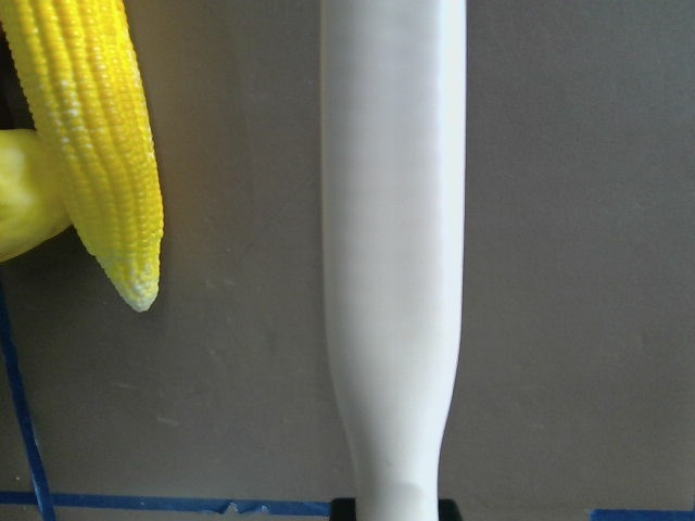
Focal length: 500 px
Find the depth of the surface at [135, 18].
~25.1 centimeters
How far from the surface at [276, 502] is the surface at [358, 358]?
~24.3 centimeters
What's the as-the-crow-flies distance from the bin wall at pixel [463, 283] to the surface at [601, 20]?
not found
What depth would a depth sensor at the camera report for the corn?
~22.2 centimeters
